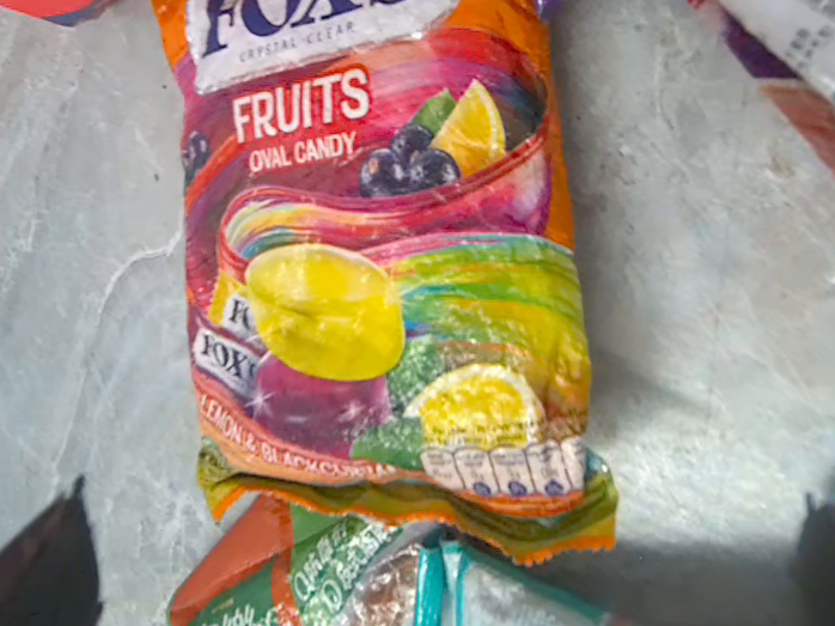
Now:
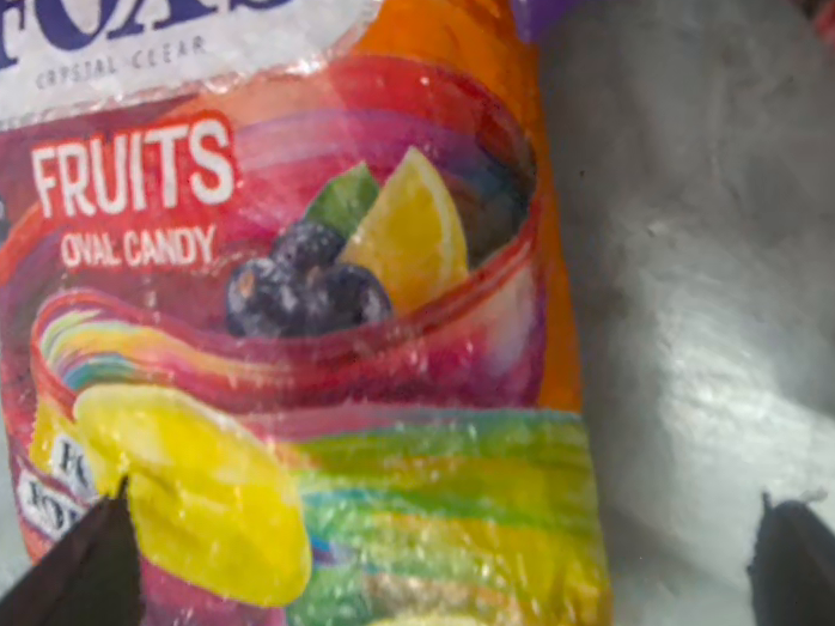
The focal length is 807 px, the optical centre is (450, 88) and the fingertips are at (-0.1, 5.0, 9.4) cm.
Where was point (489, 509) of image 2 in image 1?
[516, 294]
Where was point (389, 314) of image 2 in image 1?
[458, 178]
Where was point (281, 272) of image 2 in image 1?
[395, 156]
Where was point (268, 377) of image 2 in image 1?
[384, 220]
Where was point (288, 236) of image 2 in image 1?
[400, 134]
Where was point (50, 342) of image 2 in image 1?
[234, 228]
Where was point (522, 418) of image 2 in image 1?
[535, 242]
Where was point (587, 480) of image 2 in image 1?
[575, 290]
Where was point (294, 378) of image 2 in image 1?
[400, 220]
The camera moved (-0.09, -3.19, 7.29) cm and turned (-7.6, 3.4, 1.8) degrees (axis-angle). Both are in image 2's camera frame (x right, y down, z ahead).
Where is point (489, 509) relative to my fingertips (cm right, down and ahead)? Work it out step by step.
In image 1: (516, 294)
Lens distortion: small
Without the rotation = (516, 294) rotated by (7.6, -3.4, -1.8) degrees = (471, 181)
Disparity in y = 181 - 509 = -328 px
Pixels from centre = 181 - 88 = 93 px
Depth = (focal length * move down - pixels from centre * move ahead) / disparity = (807 * (-3.19) - 93 * 7.29) / (-328) = (-2574.33 - 677.97) / (-328) = -3252.3 / (-328) = 9.9 cm
Right of the camera: about 0.5 cm
Down from the camera: about 4.8 cm
From the fingertips = (right, down, depth) - fingertips = (0.5, 4.8, 9.9) - (-0.1, 5.0, 9.4) = (0.6, -0.2, 0.5) cm
Would the fingertips close on that exact spot? maybe
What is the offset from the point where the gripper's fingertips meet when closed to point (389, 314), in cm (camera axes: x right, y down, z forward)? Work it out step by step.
In image 1: (458, 178)
Lens distortion: small
Without the rotation = (458, 178) rotated by (7.6, -3.4, -1.8) degrees = (411, 71)
Disparity in y = 71 - 314 = -243 px
Pixels from centre = 71 - 88 = -17 px
Depth = (focal length * move down - pixels from centre * move ahead) / disparity = (807 * (-3.19) - (-17) * 7.29) / (-243) = (-2574.33 - (-123.93)) / (-243) = -2450.4 / (-243) = 10.1 cm
Right of the camera = (x - centre x) * depth / focal length = (389 - 450) * 10.1 / 807 = -0.8 cm
Down from the camera = (y - centre y) * depth / focal length = (314 - 88) * 10.1 / 807 = 2.8 cm
From the fingertips = (right, down, depth) - fingertips = (-0.8, 2.8, 10.1) - (-0.1, 5.0, 9.4) = (-0.7, -2.2, 0.7) cm
Would the fingertips close on that exact spot? no
